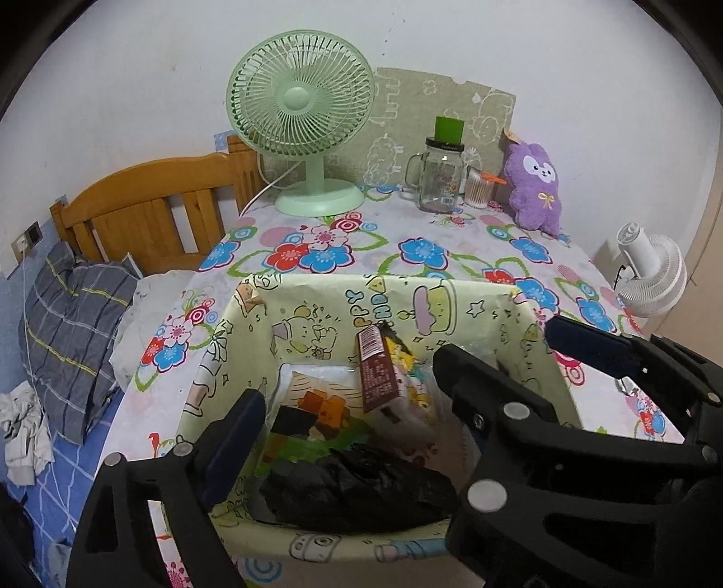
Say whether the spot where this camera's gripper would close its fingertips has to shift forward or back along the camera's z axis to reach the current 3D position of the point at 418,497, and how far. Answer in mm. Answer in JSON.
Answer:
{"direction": "back", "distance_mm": 24}

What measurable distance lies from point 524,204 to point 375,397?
53.9 cm

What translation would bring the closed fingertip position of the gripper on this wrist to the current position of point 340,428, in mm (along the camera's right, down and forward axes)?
(-14, 30, 22)

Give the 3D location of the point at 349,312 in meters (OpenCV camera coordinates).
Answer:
(-0.010, -0.003, 0.185)

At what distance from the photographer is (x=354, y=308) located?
184mm

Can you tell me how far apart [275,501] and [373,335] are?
4.52 inches

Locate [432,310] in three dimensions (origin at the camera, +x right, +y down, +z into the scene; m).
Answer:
(0.047, -0.004, 0.186)

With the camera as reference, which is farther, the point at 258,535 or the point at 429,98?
the point at 429,98

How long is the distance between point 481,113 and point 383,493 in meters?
0.676

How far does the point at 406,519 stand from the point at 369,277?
5.43 inches

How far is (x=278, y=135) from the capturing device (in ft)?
1.057

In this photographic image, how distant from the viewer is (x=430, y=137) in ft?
1.382

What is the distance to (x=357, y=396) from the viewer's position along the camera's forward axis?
16.2 cm

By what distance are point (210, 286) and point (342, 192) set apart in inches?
12.14

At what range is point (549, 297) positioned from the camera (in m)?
0.331

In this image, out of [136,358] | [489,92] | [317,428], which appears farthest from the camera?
[489,92]

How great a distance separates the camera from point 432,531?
0.086 m

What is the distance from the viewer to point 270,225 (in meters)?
0.435

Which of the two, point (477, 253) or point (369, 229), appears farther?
point (369, 229)

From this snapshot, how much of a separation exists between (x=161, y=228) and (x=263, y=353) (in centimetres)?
71.6

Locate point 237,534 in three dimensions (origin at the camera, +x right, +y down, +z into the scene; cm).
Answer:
(-5.0, 8.5, 7.5)

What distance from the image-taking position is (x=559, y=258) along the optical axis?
418mm

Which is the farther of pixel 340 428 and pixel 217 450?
pixel 340 428

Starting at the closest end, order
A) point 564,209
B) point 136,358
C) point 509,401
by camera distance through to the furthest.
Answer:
point 509,401 → point 136,358 → point 564,209

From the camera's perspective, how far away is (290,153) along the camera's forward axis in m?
0.362

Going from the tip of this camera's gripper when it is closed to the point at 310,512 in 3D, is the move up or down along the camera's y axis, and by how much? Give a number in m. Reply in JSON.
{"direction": "down", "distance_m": 0.041}

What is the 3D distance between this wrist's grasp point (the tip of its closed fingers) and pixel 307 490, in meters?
0.056
